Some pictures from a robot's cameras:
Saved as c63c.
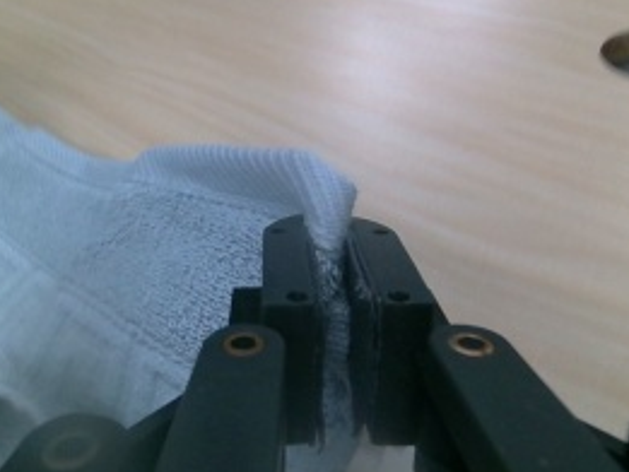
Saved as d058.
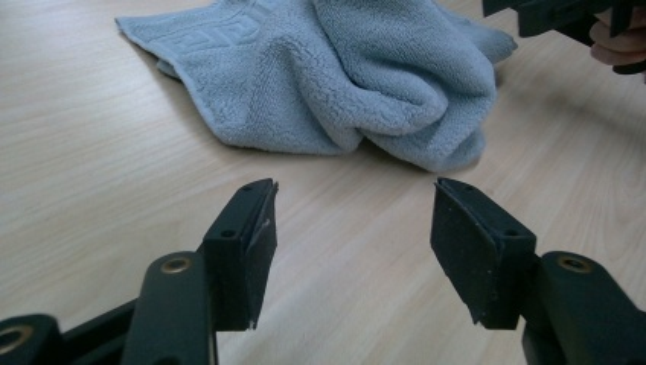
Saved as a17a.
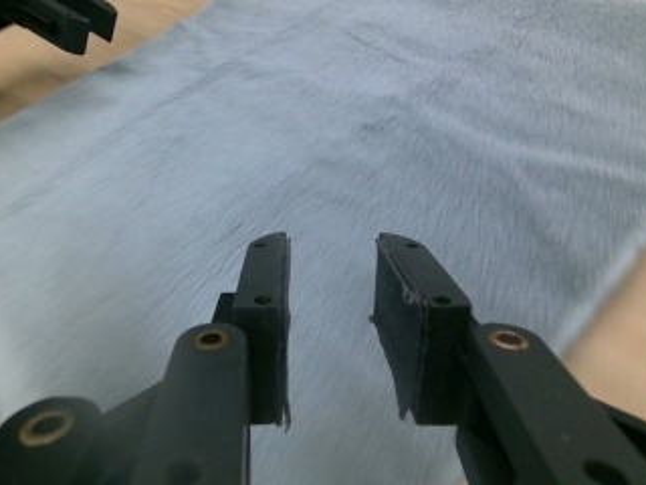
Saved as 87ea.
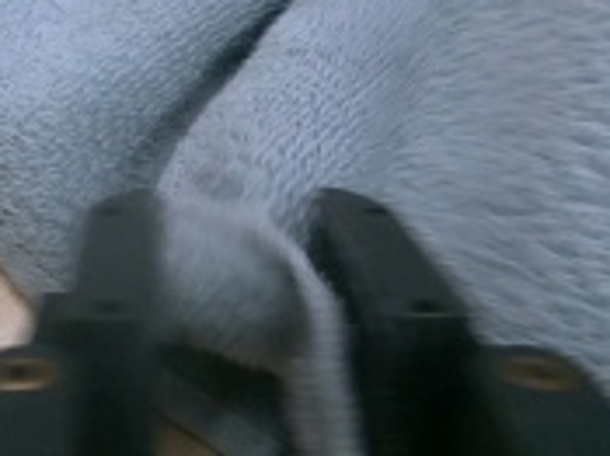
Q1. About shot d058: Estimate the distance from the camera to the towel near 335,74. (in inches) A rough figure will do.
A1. 7

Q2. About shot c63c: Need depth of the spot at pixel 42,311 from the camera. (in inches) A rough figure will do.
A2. 8

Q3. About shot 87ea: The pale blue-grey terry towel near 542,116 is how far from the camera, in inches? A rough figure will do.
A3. 5

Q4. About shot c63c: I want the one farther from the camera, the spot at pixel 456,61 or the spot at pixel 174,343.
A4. spot at pixel 456,61

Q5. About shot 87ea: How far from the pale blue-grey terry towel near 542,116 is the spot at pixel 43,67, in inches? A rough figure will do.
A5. 3

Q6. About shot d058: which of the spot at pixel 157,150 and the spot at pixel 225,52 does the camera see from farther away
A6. spot at pixel 225,52

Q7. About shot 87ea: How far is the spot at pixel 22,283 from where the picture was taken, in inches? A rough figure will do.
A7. 5

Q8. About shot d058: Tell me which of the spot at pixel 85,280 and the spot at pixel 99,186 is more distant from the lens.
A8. spot at pixel 99,186

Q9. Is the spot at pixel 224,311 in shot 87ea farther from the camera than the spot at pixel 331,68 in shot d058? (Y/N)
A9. N

